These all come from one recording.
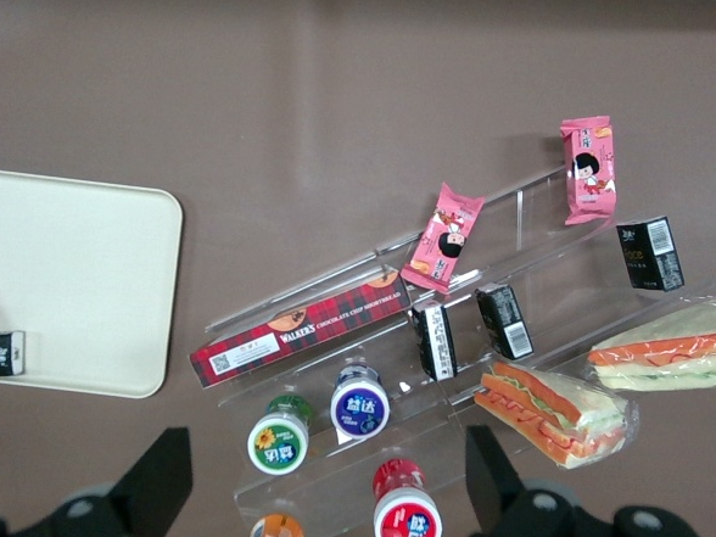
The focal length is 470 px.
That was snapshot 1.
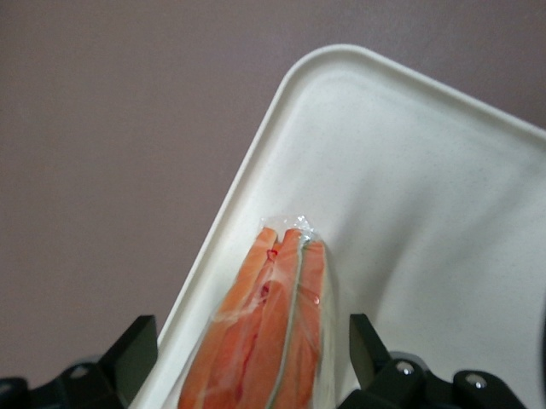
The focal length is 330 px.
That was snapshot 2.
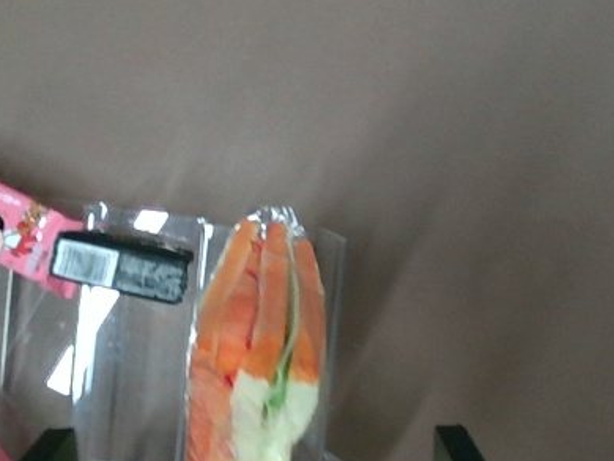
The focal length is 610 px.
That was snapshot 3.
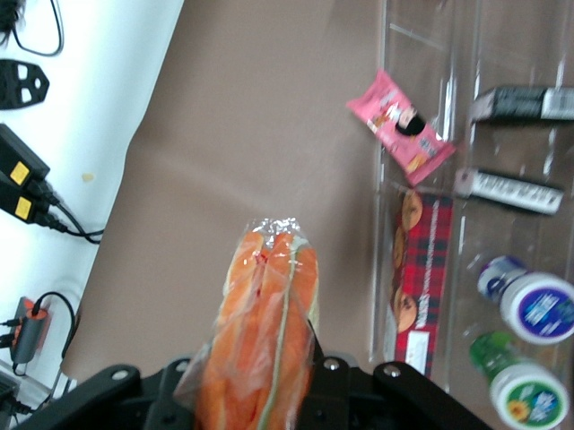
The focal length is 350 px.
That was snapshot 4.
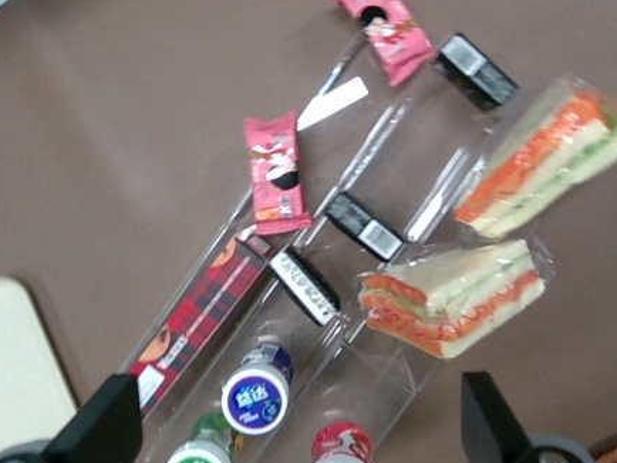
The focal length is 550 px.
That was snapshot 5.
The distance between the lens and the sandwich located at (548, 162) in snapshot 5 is 38 cm.
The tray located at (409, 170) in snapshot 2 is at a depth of 18 cm.
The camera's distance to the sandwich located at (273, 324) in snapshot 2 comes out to 13 cm.
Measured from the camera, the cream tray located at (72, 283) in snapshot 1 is 60 cm away.
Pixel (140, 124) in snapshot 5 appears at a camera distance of 63 cm.
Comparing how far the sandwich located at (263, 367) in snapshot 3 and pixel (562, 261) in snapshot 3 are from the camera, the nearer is the sandwich located at (263, 367) in snapshot 3.
